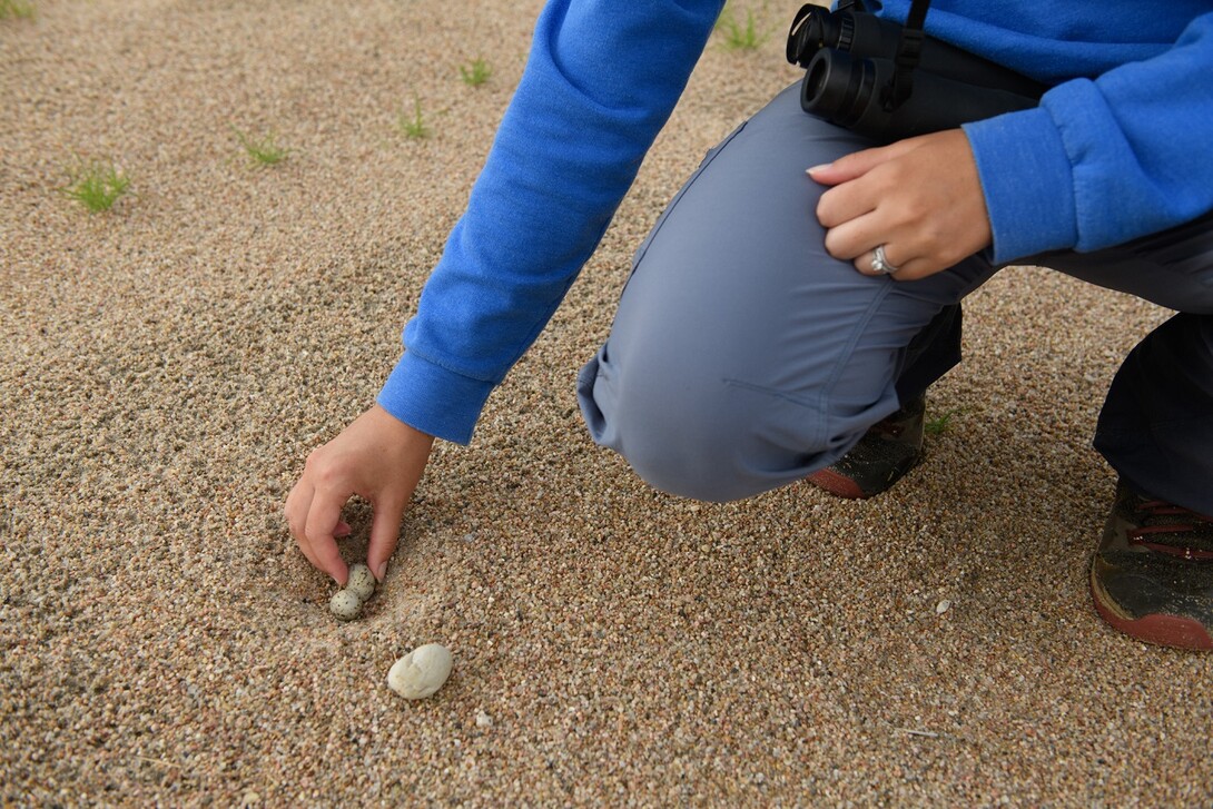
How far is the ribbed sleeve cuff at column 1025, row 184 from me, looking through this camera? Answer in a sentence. The ribbed sleeve cuff at column 1025, row 184 sits 0.864 meters from the camera.
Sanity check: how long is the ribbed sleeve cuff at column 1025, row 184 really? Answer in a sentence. In the real world, the longest dimension of the ribbed sleeve cuff at column 1025, row 184 is about 0.085 meters.
